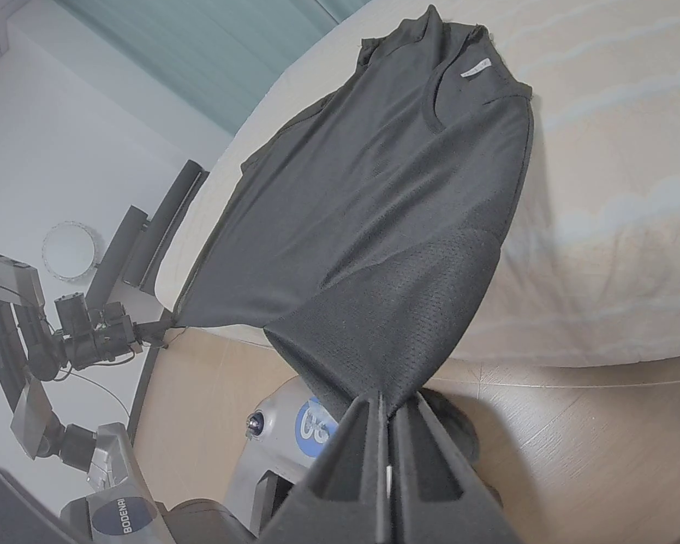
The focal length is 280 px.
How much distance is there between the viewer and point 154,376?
219.9cm

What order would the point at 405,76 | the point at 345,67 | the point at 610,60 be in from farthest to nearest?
the point at 345,67, the point at 405,76, the point at 610,60

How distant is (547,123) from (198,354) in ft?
6.293

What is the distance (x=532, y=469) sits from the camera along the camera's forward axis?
0.347 m

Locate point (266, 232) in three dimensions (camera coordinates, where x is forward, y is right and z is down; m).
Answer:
(0.369, -0.097, -0.050)

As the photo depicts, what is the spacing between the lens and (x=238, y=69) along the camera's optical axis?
6.069 feet

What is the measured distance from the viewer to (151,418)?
187.7 centimetres

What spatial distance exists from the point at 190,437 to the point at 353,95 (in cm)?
169.8

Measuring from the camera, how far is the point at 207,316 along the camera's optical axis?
394 millimetres

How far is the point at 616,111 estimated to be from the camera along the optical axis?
101 mm

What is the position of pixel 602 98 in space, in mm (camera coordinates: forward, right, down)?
(109, 161, -106)

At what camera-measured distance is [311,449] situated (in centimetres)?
37.9

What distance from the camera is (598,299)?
5.08 inches

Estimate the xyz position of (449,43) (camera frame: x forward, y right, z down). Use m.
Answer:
(0.255, 0.124, -0.271)

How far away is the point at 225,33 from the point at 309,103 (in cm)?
181.7

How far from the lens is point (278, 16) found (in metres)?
1.380

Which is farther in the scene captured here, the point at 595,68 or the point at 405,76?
the point at 405,76

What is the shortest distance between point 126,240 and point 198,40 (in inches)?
65.04

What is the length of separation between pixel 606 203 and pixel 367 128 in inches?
9.77

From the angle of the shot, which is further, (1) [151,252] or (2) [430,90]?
(1) [151,252]

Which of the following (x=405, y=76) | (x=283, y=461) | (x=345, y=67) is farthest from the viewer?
(x=345, y=67)

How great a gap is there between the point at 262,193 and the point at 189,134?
2.538 metres

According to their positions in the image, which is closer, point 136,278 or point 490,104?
point 490,104
